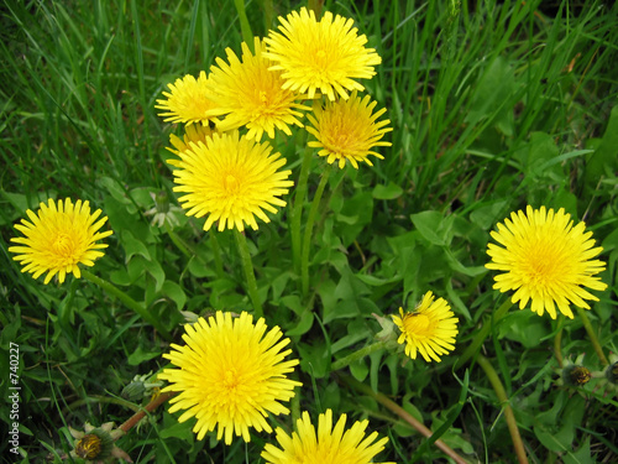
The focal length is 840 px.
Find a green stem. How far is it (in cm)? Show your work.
Pixel: (299, 209)
Opposite edges: (297, 275), (308, 147)
Apparent span = sqrt((308 - 297)^2 + (275 - 147)^2) = 128 px
Actual span ≈ 4.5 cm
Distance = focal length * actual span / apparent span = 840 * 4.5 / 128 = 29.5 cm
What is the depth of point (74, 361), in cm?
33.0
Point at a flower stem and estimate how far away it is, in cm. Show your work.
Pixel: (310, 229)
Opposite edges: (303, 293), (326, 165)
Apparent span = sqrt((326 - 303)^2 + (293 - 165)^2) = 130 px
Actual span ≈ 5.0 cm
Distance = focal length * actual span / apparent span = 840 * 5.0 / 130 = 32.3 cm
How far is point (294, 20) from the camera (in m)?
0.282
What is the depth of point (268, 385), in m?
0.272
